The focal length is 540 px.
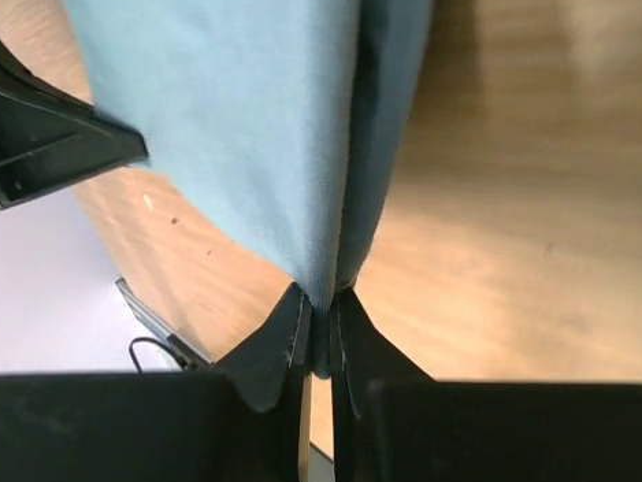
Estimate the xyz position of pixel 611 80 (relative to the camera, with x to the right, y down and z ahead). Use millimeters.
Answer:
(58, -32, 105)

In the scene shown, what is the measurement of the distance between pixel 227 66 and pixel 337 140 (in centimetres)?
7.6

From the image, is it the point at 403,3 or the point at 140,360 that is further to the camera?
the point at 140,360

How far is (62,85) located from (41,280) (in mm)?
446

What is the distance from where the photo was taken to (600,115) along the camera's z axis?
11.1cm

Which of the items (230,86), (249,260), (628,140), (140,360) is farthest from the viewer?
(140,360)

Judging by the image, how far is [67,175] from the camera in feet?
0.995

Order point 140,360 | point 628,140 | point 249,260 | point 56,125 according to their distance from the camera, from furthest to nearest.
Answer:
point 140,360 > point 249,260 > point 56,125 > point 628,140

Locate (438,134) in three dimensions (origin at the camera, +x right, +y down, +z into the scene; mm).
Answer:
(33, -30, 150)

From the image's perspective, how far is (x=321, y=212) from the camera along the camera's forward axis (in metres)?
0.142

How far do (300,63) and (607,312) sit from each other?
0.106 metres

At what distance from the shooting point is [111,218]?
24.18 inches

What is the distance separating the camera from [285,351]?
9.4cm

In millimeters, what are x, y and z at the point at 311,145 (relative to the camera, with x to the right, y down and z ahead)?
(-3, -26, 144)

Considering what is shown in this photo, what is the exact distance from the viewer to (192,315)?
0.568m

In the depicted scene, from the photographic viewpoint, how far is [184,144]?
0.260m

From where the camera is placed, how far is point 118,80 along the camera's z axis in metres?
0.286

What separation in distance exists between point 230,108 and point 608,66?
13.9 cm

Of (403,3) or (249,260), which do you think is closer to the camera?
(403,3)

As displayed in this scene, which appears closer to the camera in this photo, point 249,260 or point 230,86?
point 230,86

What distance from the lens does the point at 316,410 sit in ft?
1.303

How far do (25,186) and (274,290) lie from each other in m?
0.153

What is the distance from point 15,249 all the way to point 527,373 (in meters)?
0.785
